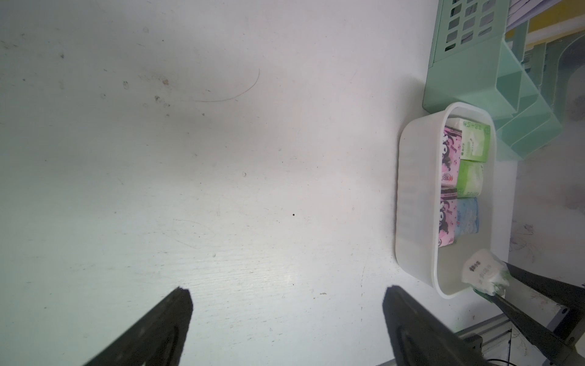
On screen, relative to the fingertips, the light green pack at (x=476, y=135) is higher.
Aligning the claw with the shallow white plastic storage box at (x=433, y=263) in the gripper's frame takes 183 mm right and 116 mm down.
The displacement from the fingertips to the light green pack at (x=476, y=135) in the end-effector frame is 273 mm right, 9 mm up and 231 mm forward.
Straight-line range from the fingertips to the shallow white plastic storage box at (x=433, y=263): 249 mm.
